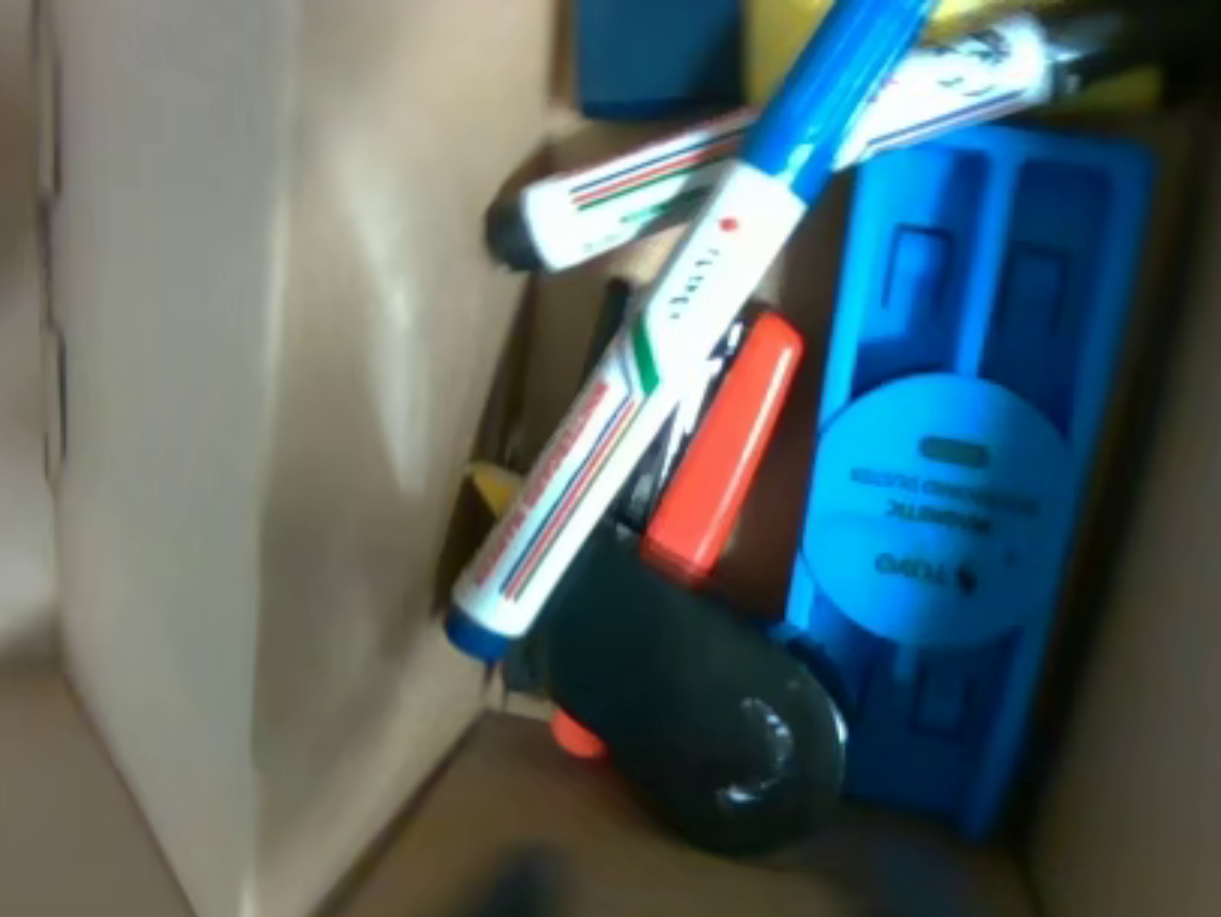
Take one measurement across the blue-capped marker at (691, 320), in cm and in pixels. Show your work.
Actual span ≈ 1.4 cm
Endpoints: (647, 291), (717, 338)
Span in the image = √((717 - 647)² + (338 - 291)²) = 84 px
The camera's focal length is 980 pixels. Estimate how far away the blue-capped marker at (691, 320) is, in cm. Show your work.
Distance = focal length · actual span / span in the image = 980 · 1.4 / 84 = 16.3 cm
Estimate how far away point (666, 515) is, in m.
0.20
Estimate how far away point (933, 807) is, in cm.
21.7
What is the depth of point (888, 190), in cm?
18.0
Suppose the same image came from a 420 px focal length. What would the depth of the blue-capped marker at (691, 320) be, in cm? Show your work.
Distance = focal length · actual span / span in the image = 420 · 1.4 / 84 = 7.0 cm
